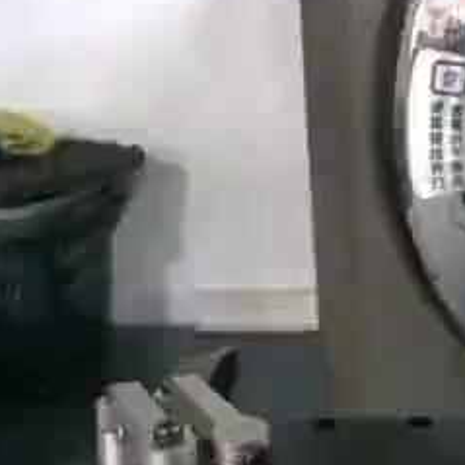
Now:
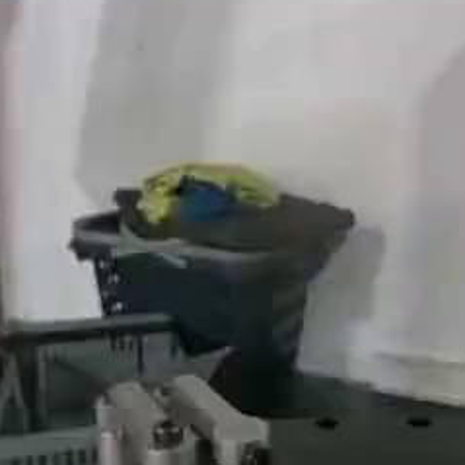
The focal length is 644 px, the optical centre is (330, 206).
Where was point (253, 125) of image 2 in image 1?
[16, 64]
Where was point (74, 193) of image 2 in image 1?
out of view
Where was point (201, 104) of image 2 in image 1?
out of view
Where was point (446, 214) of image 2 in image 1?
[243, 139]
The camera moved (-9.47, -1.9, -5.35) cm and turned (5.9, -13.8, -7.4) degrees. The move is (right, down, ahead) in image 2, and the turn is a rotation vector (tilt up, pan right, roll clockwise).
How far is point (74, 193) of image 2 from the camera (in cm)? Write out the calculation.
Match in image 1: out of view, so can't triangulate
Depth ~ 164.7 cm
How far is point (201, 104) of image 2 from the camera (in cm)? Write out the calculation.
Match in image 1: out of view, so can't triangulate
Depth ~ 147.3 cm
